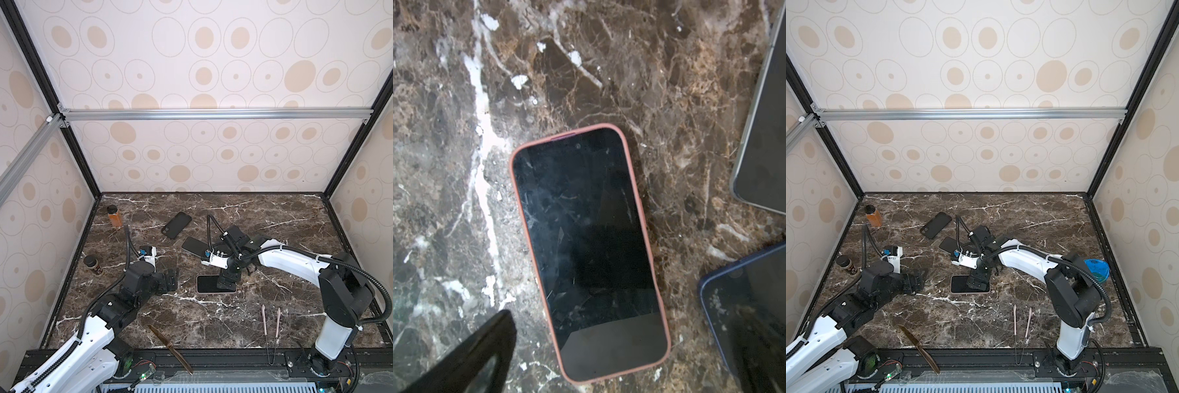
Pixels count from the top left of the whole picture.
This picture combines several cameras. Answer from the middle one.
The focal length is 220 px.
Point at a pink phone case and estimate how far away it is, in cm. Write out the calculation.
Position in the image: (643, 239)
Edge pixels: (562, 133), (622, 375)
Span in pixels = sqrt((622 - 562)^2 + (375 - 133)^2) = 249 px
Physical span: about 15.2 cm
Depth = focal length * physical span / span in pixels = 220 * 15.2 / 249 = 13.4 cm
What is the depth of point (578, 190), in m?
0.138
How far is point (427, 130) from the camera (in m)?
0.144
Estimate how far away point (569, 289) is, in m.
0.141
